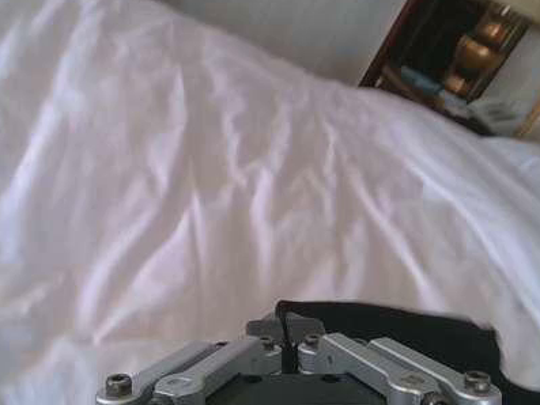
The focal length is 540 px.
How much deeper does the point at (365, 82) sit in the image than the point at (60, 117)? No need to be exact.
3.02 m
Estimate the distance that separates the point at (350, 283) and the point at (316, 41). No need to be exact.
3.13 m
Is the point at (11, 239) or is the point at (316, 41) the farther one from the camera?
the point at (316, 41)
